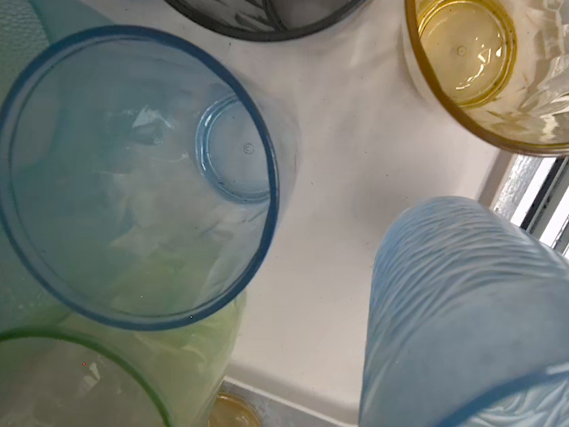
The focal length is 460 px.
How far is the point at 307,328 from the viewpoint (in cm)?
29.2

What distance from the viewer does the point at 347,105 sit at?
0.261m

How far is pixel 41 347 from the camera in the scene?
16.2 centimetres

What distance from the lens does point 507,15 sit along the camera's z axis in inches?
9.20

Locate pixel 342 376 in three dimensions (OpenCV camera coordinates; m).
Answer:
(0.039, 0.098, 0.294)

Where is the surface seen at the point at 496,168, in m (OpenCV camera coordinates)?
(0.126, -0.025, 0.253)

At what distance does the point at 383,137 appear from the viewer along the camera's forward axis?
0.261 metres

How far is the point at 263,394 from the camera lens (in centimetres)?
30.3

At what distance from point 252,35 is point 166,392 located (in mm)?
108

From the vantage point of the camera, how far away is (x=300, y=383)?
299 mm

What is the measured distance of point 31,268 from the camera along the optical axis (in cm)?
15.3

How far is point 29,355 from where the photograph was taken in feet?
0.541

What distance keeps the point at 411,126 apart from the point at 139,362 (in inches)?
7.11

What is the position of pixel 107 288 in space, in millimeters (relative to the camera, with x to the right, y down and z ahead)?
(-53, 22, 157)

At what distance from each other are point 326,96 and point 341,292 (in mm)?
112
